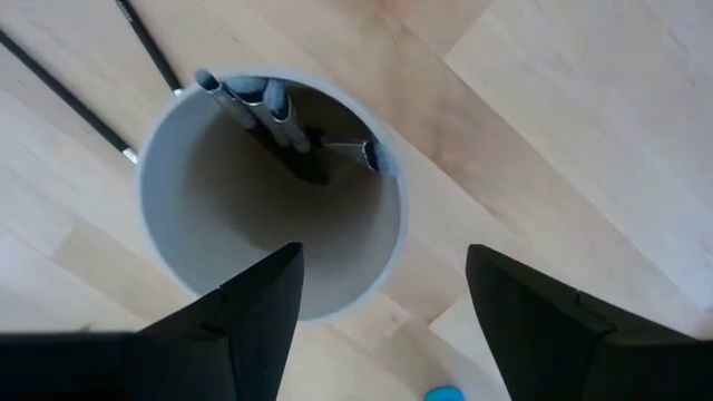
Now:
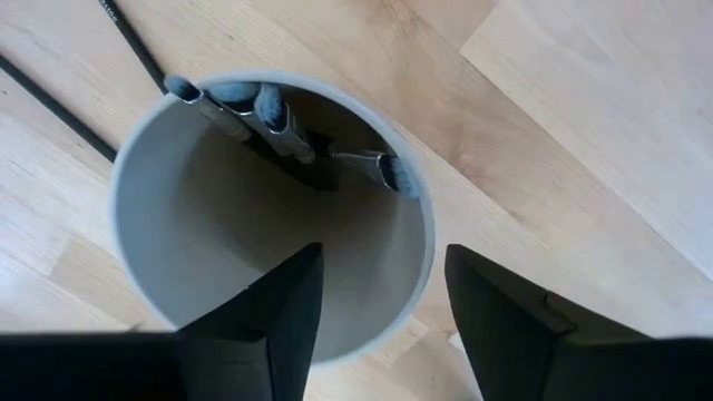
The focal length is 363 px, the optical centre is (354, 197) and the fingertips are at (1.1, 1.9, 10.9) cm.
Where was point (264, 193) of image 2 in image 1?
[262, 180]
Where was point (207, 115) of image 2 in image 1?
[223, 104]
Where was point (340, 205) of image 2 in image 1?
[331, 195]
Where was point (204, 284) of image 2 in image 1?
[211, 261]
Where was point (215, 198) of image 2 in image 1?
[220, 180]
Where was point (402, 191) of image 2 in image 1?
[382, 170]
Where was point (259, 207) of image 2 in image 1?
[257, 192]
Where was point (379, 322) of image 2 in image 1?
[350, 295]
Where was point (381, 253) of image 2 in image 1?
[365, 232]
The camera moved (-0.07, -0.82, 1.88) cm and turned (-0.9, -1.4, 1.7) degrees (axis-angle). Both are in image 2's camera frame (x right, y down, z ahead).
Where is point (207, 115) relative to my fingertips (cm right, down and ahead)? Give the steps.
Same point in image 1: (223, 104)
Lens distortion: small
Corrected for the turn = (223, 104) rotated by (0.9, 1.4, -1.7) degrees = (230, 103)
Disparity in x = 230 - 207 = 23 px
Pixels from centre = 230 - 354 = -124 px
Depth = (focal length * move right - pixels from centre * move ahead) / disparity = (363 * (-0.07) - (-124) * 1.88) / 23 = (-25.41 - (-233.12)) / 23 = 207.71 / 23 = 9.0 cm
Right of the camera = (x - centre x) * depth / focal length = (207 - 354) * 9.0 / 363 = -3.6 cm
Down from the camera = (y - centre y) * depth / focal length = (115 - 197) * 9.0 / 363 = -2.0 cm
Offset = (right, down, depth) - fingertips = (-3.6, -2.0, 9.0) - (1.1, 1.9, 10.9) = (-4.7, -3.9, -1.9) cm
Between the fingers? no
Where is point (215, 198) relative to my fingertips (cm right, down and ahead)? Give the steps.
Same point in image 1: (220, 180)
Lens distortion: small
Corrected for the turn = (220, 180) rotated by (0.9, 1.4, -1.7) degrees = (229, 178)
Disparity in y = 178 - 198 = -20 px
Pixels from centre = 178 - 197 = -19 px
Depth = (focal length * move down - pixels from centre * move ahead) / disparity = (363 * (-0.82) - (-19) * 1.88) / (-20) = (-297.66 - (-35.72)) / (-20) = -261.94 / (-20) = 13.1 cm
Right of the camera = (x - centre x) * depth / focal length = (215 - 354) * 13.1 / 363 = -5.0 cm
Down from the camera = (y - centre y) * depth / focal length = (198 - 197) * 13.1 / 363 = 0.0 cm
Offset = (right, down, depth) - fingertips = (-5.0, 0.0, 13.1) - (1.1, 1.9, 10.9) = (-6.1, -1.9, 2.2) cm
Between the fingers? no
